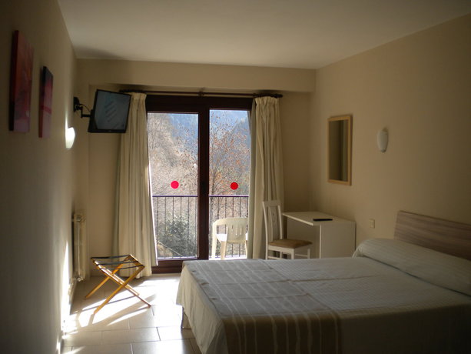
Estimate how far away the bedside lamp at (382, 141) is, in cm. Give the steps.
Edges: (383, 127), (382, 152)
Physical size ≈ 23.2 cm
Size in pixels = sqrt((383 - 382)^2 + (152 - 127)^2) = 25 px
Focal length ≈ 480 px
Distance from the camera = focal length * physical size / size in pixels = 480 * 23.2 / 25 = 445.4 cm
